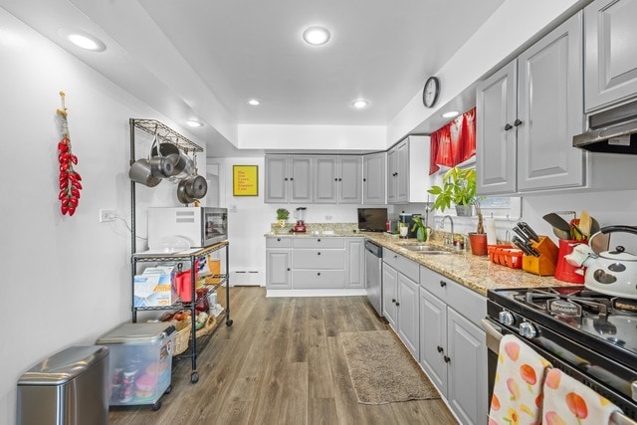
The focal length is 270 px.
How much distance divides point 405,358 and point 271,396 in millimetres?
1156

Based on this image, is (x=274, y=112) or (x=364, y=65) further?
(x=274, y=112)

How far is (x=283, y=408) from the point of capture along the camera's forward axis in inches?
70.2

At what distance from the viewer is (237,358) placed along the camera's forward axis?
2371 millimetres

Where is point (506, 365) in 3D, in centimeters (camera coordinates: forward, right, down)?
(103, 72, 59)

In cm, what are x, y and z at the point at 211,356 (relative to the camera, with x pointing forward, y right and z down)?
(240, -95, 128)

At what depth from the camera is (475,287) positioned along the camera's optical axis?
1.36 m

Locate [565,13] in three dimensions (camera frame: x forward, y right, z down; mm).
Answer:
(1251, 1143, -920)

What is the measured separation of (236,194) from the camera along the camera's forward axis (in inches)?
183

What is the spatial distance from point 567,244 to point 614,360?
806mm

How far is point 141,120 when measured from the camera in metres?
2.11

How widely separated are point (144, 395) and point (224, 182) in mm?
3391

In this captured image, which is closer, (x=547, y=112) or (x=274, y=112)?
(x=547, y=112)

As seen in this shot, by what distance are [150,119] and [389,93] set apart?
91.3 inches

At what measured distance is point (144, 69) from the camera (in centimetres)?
173

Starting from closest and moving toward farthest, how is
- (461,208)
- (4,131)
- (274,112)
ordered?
(4,131), (461,208), (274,112)

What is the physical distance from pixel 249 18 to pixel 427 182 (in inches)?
102

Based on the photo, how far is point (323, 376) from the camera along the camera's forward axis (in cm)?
211

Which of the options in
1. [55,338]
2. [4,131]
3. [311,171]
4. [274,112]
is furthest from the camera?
[311,171]

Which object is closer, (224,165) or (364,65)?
(364,65)

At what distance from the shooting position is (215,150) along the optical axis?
414 centimetres

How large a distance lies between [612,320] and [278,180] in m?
3.90

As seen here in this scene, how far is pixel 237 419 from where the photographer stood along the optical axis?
1691 mm
